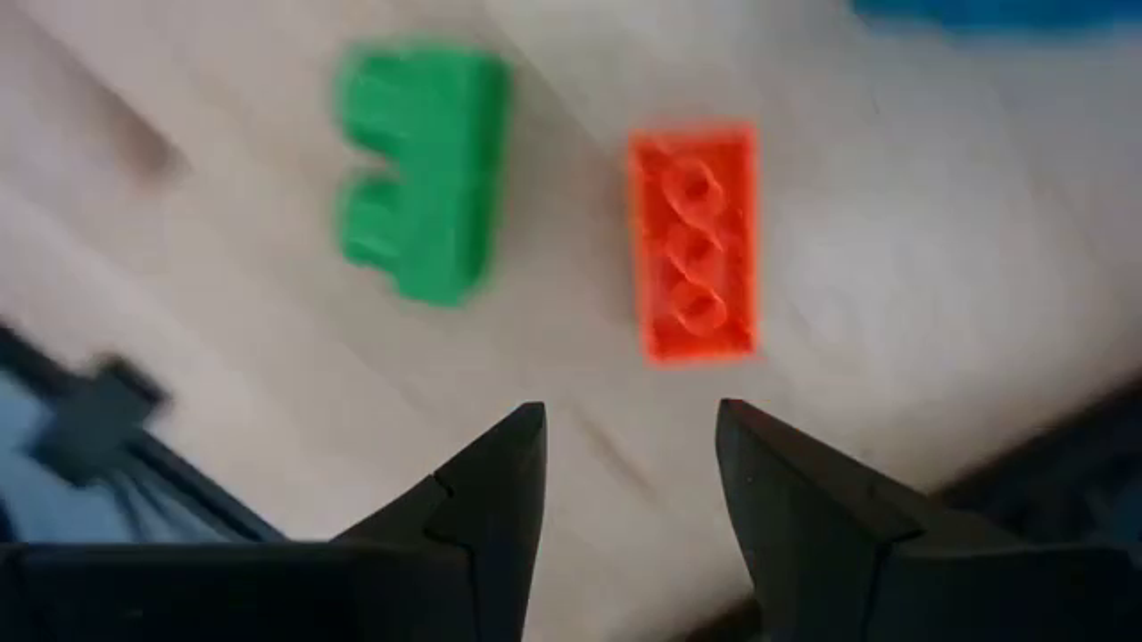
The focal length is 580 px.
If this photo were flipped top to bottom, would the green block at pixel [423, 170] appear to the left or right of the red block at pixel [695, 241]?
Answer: Left.
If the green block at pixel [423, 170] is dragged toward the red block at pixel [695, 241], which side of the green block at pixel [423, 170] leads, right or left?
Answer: Right.
